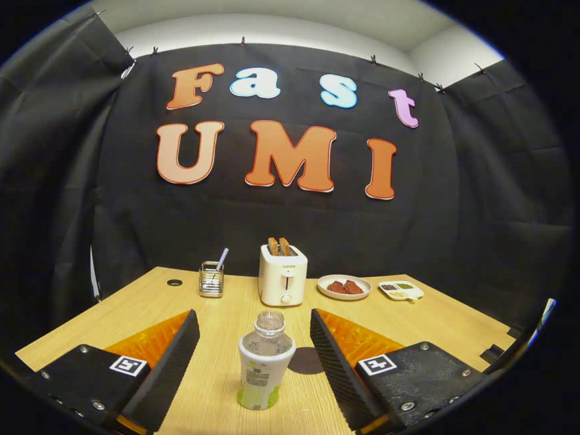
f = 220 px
Question: Who's farther from the camera here, the small divided dish at column 401, row 290 or the utensil holder at column 211, row 279?
Answer: The small divided dish.

Question: Depth to the toaster at column 283, row 275, please. Roughly is fine.
Answer: Approx. 54 cm.

Question: Which of the bottle at column 264, row 362 and the plate at column 344, row 287 is at the front, depth-wise?
Answer: The bottle.

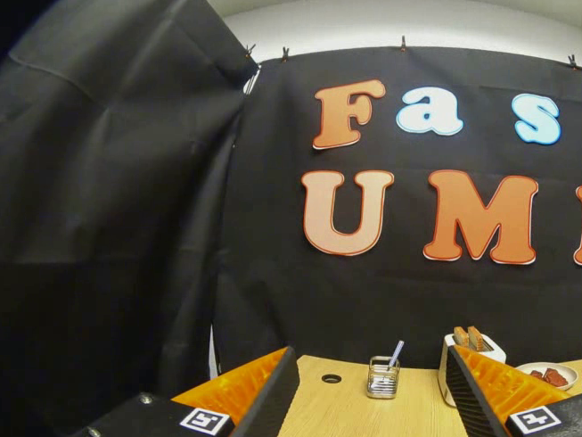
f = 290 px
Question: Who's farther from the camera here, the surface at column 196, row 131 or the surface at column 357, row 432?
Answer: The surface at column 196, row 131.

Question: Depth to the surface at column 533, row 68, please. Roughly is fine.
Answer: Approx. 73 cm.

Question: Which of the surface at column 241, row 237 and the surface at column 449, row 295 is at the front, depth-wise?
Answer: The surface at column 449, row 295.

